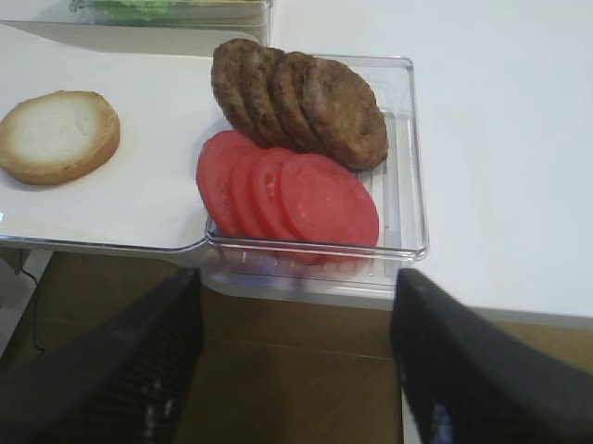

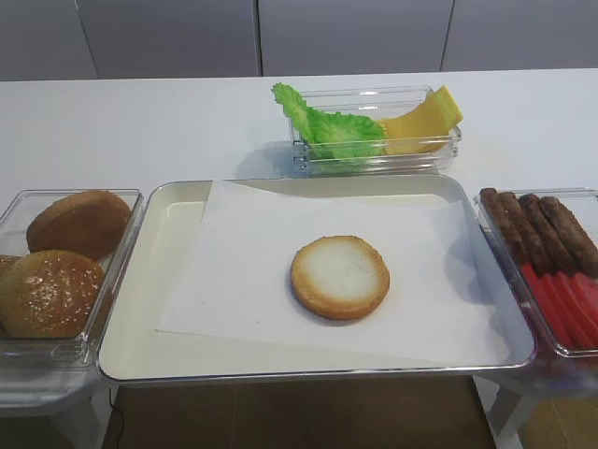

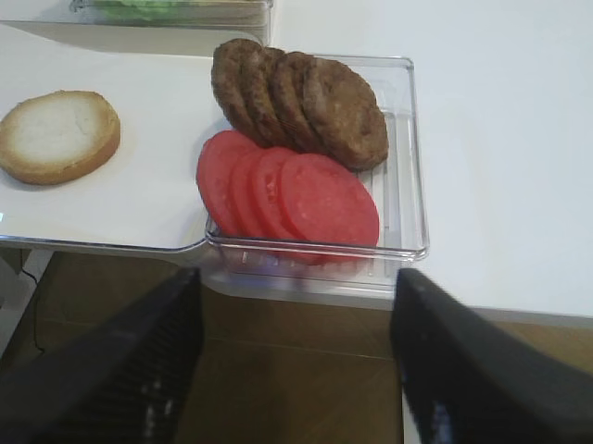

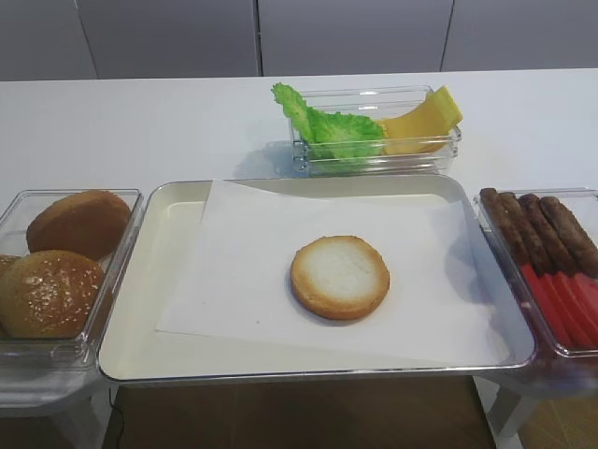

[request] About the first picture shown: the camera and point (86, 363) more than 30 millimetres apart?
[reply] yes
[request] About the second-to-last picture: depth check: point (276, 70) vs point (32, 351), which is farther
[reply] point (32, 351)
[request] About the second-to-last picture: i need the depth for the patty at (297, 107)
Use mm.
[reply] 321 millimetres
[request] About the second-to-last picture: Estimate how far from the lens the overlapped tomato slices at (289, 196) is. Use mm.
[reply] 285 millimetres
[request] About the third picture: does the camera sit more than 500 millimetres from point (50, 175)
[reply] no
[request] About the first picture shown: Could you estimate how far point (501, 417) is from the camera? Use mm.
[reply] 63 millimetres
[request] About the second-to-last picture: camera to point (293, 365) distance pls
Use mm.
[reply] 1136 millimetres
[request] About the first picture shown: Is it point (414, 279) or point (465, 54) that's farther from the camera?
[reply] point (465, 54)
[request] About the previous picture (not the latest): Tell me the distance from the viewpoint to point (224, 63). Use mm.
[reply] 316 millimetres
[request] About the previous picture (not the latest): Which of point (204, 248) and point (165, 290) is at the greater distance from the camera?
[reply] point (204, 248)
